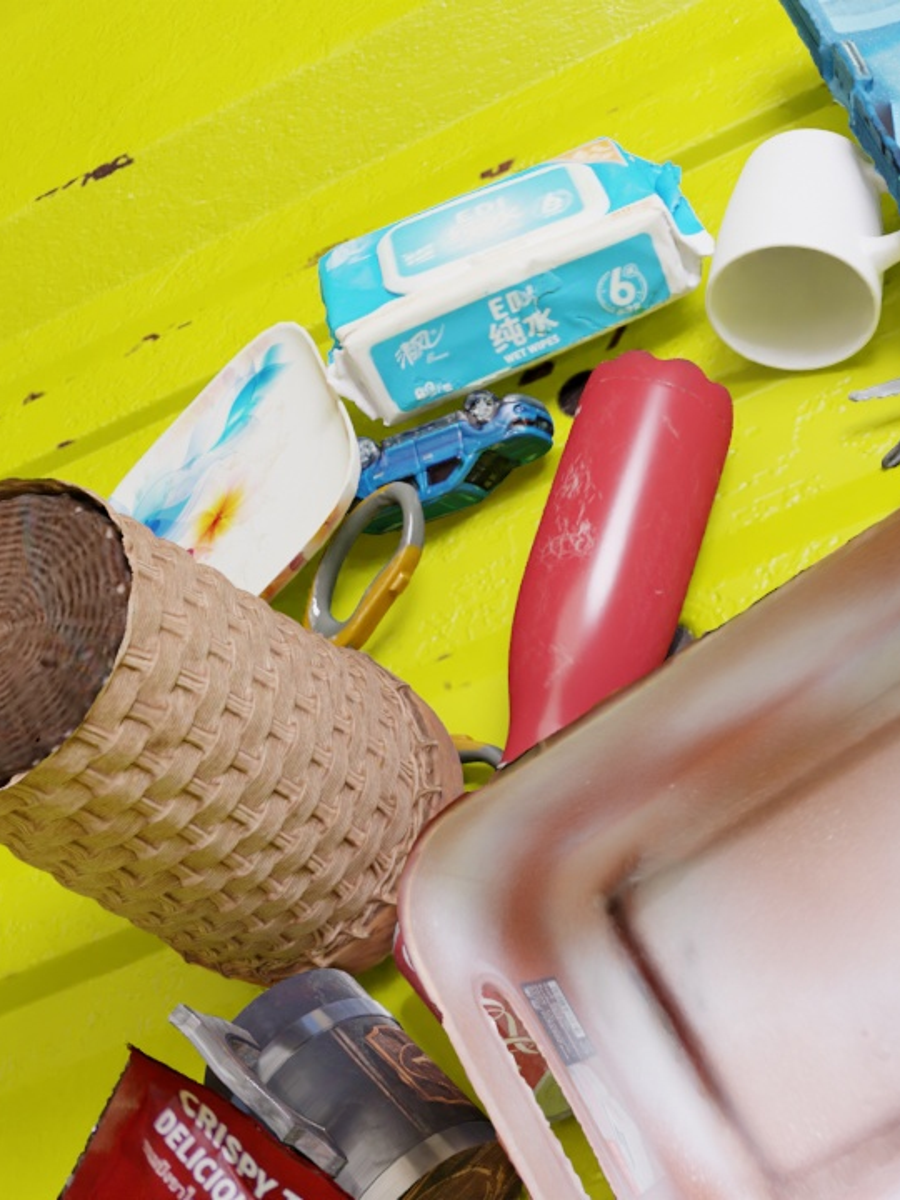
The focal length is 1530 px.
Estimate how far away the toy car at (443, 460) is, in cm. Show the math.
Edge pixels: (356, 496), (551, 417)
True size ≈ 10.6 cm
Size in the image = √((551 - 356)² + (496 - 417)²) = 210 px
Distance from the camera = focal length · true size / size in the image = 1530 · 10.6 / 210 = 77.2 cm
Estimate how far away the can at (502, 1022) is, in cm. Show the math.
Edge pixels: (392, 945), (570, 1107)
True size ≈ 9.6 cm
Size in the image = √((570 - 392)² + (1107 - 945)²) = 241 px
Distance from the camera = focal length · true size / size in the image = 1530 · 9.6 / 241 = 60.9 cm
